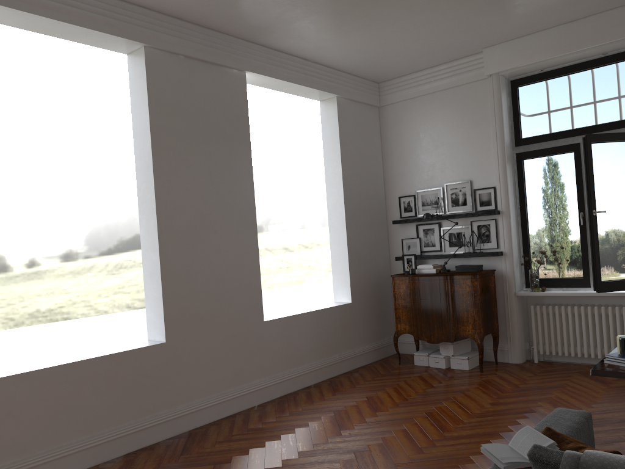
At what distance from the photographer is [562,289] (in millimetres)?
6720

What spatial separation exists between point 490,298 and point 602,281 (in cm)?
129

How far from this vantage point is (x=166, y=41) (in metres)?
5.19

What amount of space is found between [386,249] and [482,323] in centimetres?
193

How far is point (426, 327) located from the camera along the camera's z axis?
6.89 m

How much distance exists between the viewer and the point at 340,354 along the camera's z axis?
7.01 metres

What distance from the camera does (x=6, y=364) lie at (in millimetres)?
11778

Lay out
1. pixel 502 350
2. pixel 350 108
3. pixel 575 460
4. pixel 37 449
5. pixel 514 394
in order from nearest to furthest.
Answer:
pixel 575 460
pixel 37 449
pixel 514 394
pixel 502 350
pixel 350 108

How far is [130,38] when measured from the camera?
16.1 feet

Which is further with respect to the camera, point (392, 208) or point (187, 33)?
point (392, 208)

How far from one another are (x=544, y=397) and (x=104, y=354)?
13.8 ft

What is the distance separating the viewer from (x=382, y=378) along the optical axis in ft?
21.7

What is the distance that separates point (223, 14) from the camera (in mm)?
5303

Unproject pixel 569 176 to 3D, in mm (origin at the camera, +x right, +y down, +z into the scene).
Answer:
(3145, -857, 6615)

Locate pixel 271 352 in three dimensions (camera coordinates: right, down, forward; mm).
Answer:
(-463, 1187, 6079)

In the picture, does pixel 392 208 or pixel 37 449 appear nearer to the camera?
pixel 37 449

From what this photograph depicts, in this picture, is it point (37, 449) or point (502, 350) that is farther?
point (502, 350)

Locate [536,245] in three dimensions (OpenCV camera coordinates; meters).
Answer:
(2.86, -0.01, 6.91)

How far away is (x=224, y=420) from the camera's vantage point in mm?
5409

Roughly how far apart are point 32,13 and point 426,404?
194 inches

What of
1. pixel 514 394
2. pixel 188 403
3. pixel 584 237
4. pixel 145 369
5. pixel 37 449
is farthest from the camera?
pixel 584 237

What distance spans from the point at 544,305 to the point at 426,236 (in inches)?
69.6

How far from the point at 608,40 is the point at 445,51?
1.82 metres
